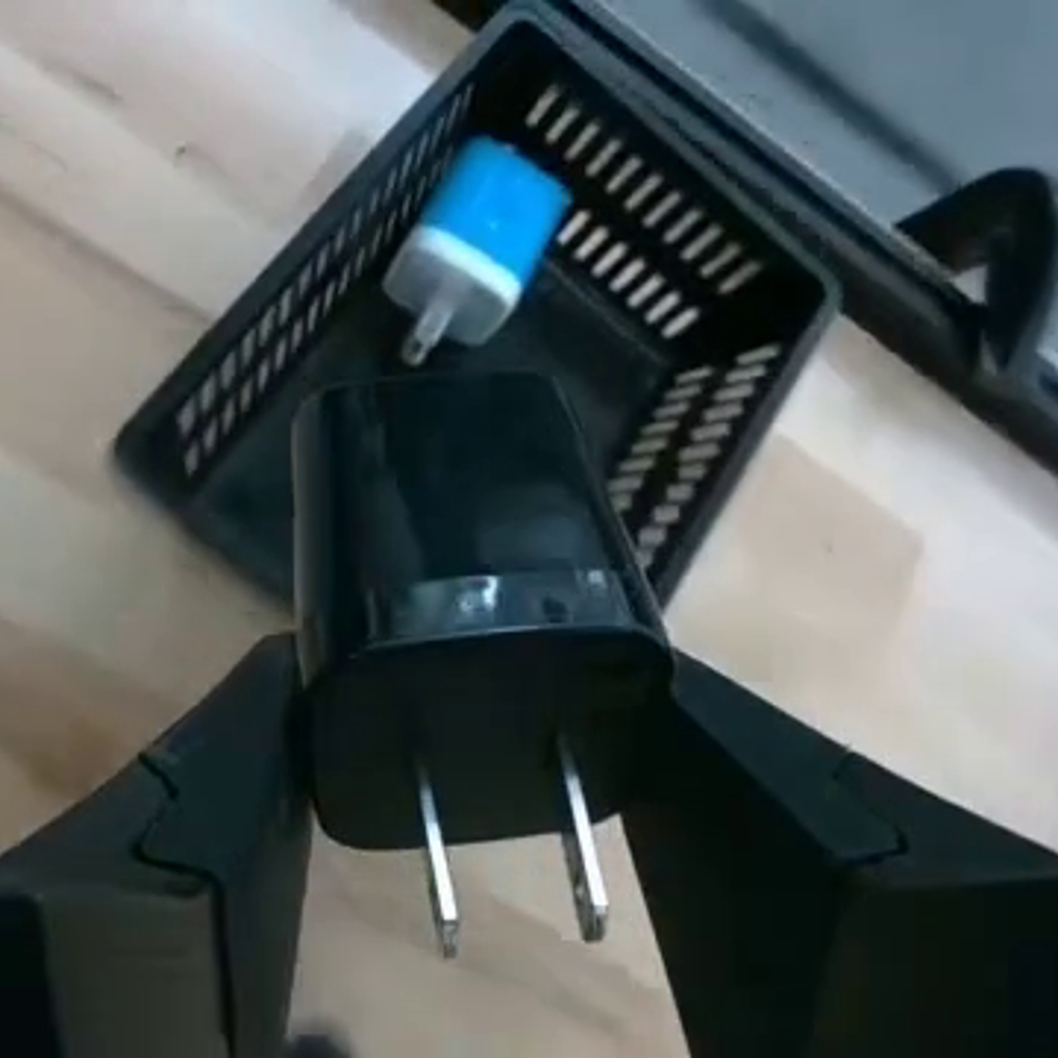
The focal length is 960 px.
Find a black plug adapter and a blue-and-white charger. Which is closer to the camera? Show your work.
Black plug adapter: at (456, 559), depth ≈ 8.4 cm
Blue-and-white charger: at (471, 230), depth ≈ 23.7 cm
Comparison: 8.4 < 23.7
Answer: black plug adapter
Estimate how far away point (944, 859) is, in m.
0.059
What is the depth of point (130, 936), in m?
0.046
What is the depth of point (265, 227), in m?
0.260
